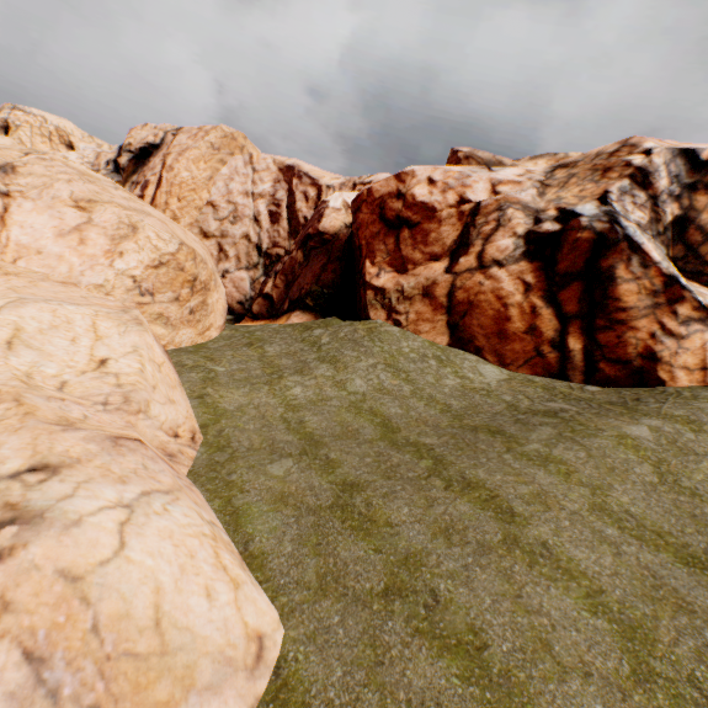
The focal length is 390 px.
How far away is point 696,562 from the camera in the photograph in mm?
9114

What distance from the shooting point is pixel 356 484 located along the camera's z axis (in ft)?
38.0

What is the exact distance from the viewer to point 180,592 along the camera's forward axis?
6.43 metres

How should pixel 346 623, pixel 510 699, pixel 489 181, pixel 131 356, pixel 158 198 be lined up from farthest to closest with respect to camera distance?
pixel 158 198 > pixel 489 181 > pixel 131 356 > pixel 346 623 > pixel 510 699

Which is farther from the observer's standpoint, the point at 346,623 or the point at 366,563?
the point at 366,563

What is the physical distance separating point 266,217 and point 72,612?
53.1 meters

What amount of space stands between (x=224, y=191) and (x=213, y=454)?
173 feet

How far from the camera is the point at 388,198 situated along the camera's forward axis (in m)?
27.3

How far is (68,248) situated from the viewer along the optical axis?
20.3 m

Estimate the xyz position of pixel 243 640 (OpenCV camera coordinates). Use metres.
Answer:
(-1.85, 4.76, 6.53)

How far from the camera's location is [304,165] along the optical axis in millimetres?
52673

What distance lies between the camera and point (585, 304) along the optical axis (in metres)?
20.5

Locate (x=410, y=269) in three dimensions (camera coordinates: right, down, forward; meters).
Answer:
(3.74, -5.66, 26.23)

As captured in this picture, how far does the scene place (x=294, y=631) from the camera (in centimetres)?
720

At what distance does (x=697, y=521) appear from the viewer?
10.4m

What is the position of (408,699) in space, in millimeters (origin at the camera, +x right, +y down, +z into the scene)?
(823, 5292, 6078)

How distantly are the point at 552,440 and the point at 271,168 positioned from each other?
54.9 metres

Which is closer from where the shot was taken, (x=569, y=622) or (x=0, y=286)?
(x=569, y=622)

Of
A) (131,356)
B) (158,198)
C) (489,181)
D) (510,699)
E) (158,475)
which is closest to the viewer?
(510,699)

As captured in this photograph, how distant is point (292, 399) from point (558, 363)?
46.3 ft

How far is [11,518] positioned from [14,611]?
1.46 m

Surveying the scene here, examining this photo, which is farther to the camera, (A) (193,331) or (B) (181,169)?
(B) (181,169)

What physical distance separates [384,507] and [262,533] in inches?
125
